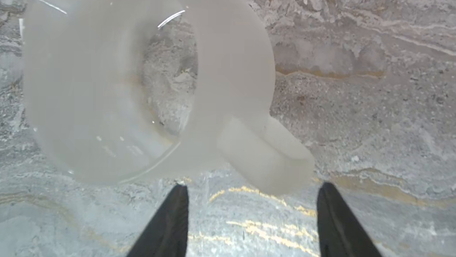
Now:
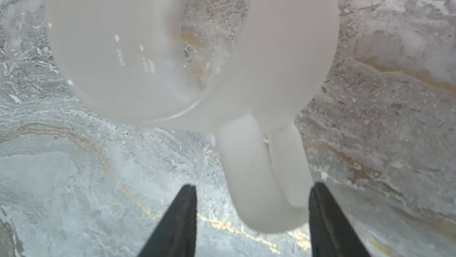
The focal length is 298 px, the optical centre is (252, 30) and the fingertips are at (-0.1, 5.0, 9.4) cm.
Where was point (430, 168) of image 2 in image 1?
[331, 140]
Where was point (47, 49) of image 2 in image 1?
out of view
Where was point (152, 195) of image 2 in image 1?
[117, 229]
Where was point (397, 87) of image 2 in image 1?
[298, 83]
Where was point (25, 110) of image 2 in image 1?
out of view
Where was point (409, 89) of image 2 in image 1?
[307, 83]
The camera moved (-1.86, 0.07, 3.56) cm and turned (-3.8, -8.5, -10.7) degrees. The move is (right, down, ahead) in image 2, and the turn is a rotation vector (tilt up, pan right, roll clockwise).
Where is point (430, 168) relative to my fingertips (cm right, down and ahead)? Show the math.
In image 1: (331, 140)
Lens distortion: small
Corrected for the turn = (331, 140) rotated by (3.8, 8.5, 10.7) degrees = (357, 140)
Parallax in x = 357 - 430 = -73 px
Pixels from centre = 357 - 252 = 105 px
Depth = (focal length × move right - pixels from centre × move ahead) / parallax = (298 × (-1.86) - 105 × 3.56) / (-73) = (-554.28 - 373.8) / (-73) = -928.08 / (-73) = 12.7 cm
Right of the camera ≈ 7.6 cm
Down from the camera ≈ 5.5 cm
Offset = (right, down, depth) - fingertips = (7.6, 5.5, 12.7) - (-0.1, 5.0, 9.4) = (7.7, 0.5, 3.3) cm
Would closing now pinch that exact spot? no
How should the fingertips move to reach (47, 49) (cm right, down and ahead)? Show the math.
In image 1: out of view, so can't triangulate
Depth by eye ≈ 21.5 cm
Right of the camera = (x - centre x) × depth / focal length = (47 - 252) × 21.5 / 298 = -14.8 cm
Down from the camera = (y - centre y) × depth / focal length = (49 - 30) × 21.5 / 298 = 1.4 cm
Offset = (right, down, depth) - fingertips = (-14.8, 1.4, 21.5) - (-0.1, 5.0, 9.4) = (-14.7, -3.6, 12.1) cm
Would closing now pinch that exact spot? no
